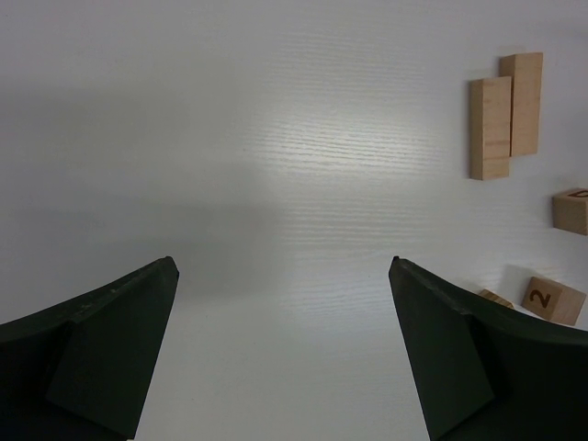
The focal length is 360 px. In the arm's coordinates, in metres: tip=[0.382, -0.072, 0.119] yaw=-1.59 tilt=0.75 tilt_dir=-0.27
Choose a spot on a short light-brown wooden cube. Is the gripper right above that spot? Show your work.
Short light-brown wooden cube: pixel (571, 204)
Going straight down, the gripper lands at: (252, 224)
Offset right in the picture ≈ 0.263 m
Offset up in the picture ≈ 0.006 m
Picture right, in the arm's axes = (cos(yaw), sin(yaw)) = (cos(-1.59), sin(-1.59)) = (-0.019, -1.000)
Picture up, in the arm's axes = (-sin(yaw), cos(yaw)) = (1.000, -0.019)
Move = offset right · picture right + offset up · picture up = 0.263 · (-0.019, -1.000) + 0.006 · (1.000, -0.019) = (0.001, -0.263) m
New position = tip + move = (0.382, -0.072) + (0.001, -0.263) = (0.383, -0.335) m
Length of the move = √(0.001² + (-0.263)²) = 0.263 m
Lined up (within 0.02 m)? 0.263 ≥ 0.02, so no
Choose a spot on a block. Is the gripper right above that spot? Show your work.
Block: pixel (521, 66)
Going straight down, the gripper lands at: (252, 224)
Offset right in the picture ≈ 0.199 m
Offset up in the picture ≈ 0.112 m
Picture right, in the arm's axes = (cos(yaw), sin(yaw)) = (cos(-1.59), sin(-1.59)) = (-0.019, -1.000)
Picture up, in the arm's axes = (-sin(yaw), cos(yaw)) = (1.000, -0.019)
Move = offset right · picture right + offset up · picture up = 0.199 · (-0.019, -1.000) + 0.112 · (1.000, -0.019) = (0.108, -0.201) m
New position = tip + move = (0.382, -0.072) + (0.108, -0.201) = (0.490, -0.273) m
Length of the move = √(0.108² + (-0.201)²) = 0.228 m
Lined up (within 0.02 m)? 0.228 ≥ 0.02, so no
